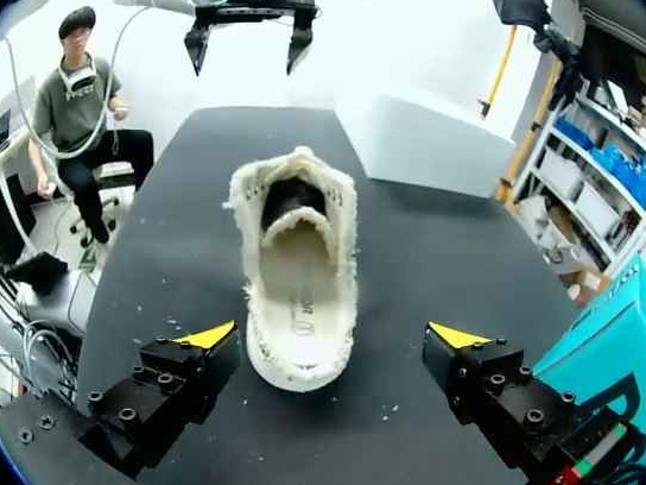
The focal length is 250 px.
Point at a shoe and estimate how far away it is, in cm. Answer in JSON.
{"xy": [299, 272], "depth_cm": 19.3}
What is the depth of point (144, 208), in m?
0.25
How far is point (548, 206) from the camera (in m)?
1.68
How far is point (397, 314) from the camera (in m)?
0.22
